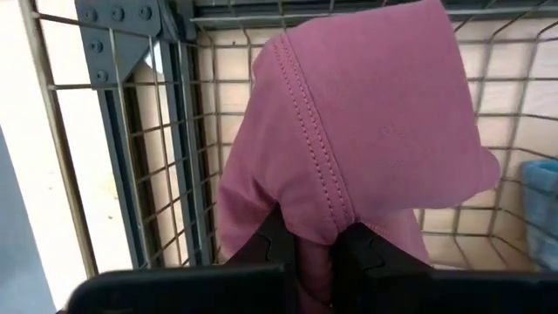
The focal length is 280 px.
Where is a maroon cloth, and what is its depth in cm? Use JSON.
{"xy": [357, 149], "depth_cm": 8.0}
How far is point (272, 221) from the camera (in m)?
0.084
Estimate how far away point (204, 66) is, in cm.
21.5
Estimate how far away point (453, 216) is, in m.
0.232
